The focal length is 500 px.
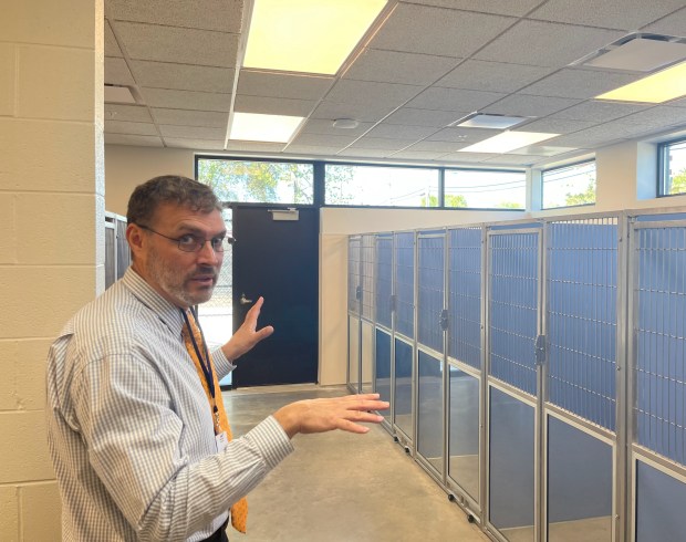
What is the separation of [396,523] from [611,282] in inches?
77.2

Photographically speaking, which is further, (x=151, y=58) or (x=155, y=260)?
(x=151, y=58)

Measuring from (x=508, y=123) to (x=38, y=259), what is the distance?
4.05 meters

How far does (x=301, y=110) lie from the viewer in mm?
4105

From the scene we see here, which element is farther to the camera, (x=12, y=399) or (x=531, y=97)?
(x=531, y=97)

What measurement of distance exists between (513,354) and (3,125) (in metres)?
2.37

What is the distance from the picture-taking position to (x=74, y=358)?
37.3 inches

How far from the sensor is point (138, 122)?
446 centimetres

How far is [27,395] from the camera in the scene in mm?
1527

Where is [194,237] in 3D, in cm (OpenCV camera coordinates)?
(-34, -8, 116)

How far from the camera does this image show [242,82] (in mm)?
3457

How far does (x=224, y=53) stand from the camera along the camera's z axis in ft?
9.32

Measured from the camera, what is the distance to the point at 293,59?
311 cm

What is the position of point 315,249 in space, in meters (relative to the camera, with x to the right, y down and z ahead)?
(-0.33, -0.26, 6.11)

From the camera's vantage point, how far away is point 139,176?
5.45 m

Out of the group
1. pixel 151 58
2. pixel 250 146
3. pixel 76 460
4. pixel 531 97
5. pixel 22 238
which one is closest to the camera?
pixel 76 460

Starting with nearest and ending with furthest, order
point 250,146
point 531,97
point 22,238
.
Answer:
point 22,238
point 531,97
point 250,146

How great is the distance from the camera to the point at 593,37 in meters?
2.66

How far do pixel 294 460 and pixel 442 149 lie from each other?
367cm

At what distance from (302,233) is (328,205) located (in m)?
0.49

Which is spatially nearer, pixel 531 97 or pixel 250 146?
pixel 531 97

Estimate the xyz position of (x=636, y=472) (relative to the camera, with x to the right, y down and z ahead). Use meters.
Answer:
(1.08, 0.74, 1.85)

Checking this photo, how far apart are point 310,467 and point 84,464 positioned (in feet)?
10.0
